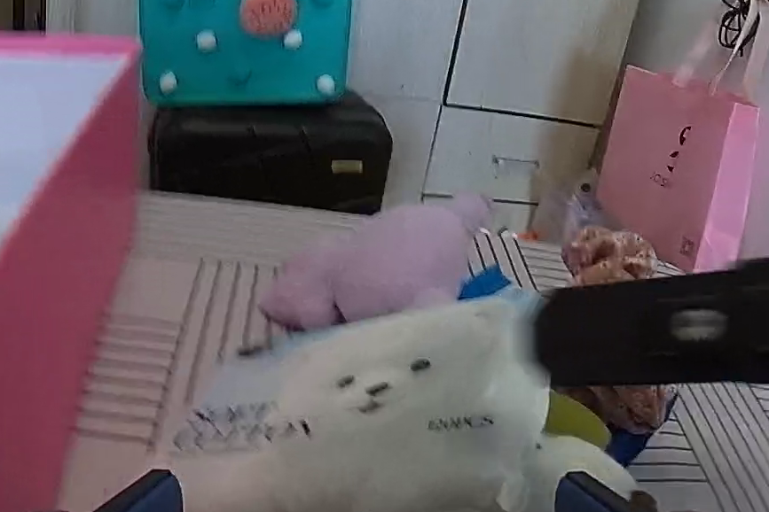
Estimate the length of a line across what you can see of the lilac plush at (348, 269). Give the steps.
True span ~ 9.7 cm
Endpoints: (270, 286), (471, 244)
Span in pixels = sqrt((471 - 270)**2 + (286 - 244)**2) = 205 px
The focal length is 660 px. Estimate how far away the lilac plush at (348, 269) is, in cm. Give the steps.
Depth = focal length * true span / span in pixels = 660 * 9.7 / 205 = 31.2 cm
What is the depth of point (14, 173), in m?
0.34
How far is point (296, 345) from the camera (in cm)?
24.4
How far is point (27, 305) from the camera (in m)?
0.17
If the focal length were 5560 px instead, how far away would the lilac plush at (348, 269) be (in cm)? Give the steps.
Depth = focal length * true span / span in pixels = 5560 * 9.7 / 205 = 263.1 cm
